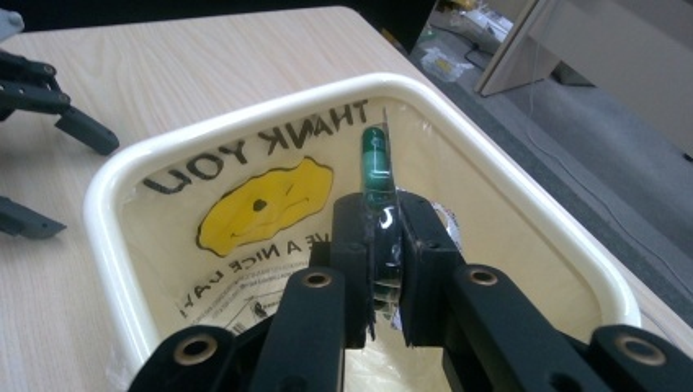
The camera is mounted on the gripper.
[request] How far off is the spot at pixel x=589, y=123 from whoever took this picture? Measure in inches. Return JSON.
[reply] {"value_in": 69.0}
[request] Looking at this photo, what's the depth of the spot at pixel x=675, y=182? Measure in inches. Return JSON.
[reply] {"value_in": 64.2}
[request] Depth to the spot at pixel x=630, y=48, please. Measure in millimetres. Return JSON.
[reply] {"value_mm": 1183}
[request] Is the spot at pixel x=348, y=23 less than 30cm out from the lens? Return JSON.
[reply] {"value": false}
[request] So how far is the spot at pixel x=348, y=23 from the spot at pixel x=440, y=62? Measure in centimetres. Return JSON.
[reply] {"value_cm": 138.5}
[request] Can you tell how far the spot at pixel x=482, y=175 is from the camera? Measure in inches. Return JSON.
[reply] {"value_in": 6.6}
